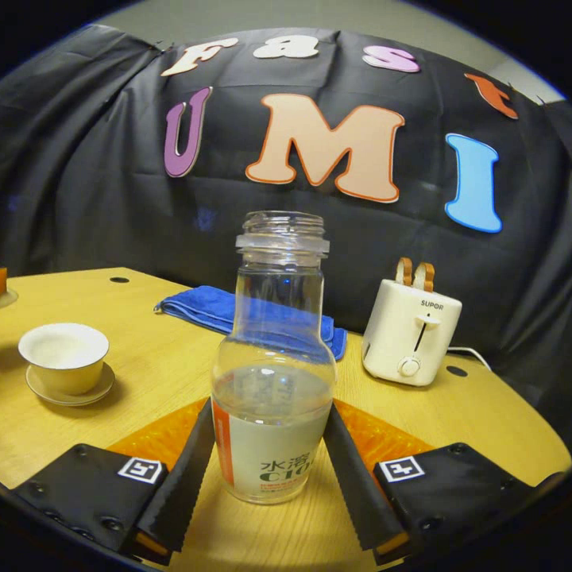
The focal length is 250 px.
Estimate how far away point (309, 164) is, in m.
0.527
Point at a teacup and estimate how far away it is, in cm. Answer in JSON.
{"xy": [65, 348], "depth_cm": 17.3}
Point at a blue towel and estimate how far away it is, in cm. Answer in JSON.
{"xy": [202, 304], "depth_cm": 51.6}
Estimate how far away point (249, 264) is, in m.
0.098
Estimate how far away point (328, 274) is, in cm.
57.3
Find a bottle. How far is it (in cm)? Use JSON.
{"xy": [273, 372], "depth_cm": 9.4}
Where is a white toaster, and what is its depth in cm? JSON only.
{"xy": [415, 314], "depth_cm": 31.7}
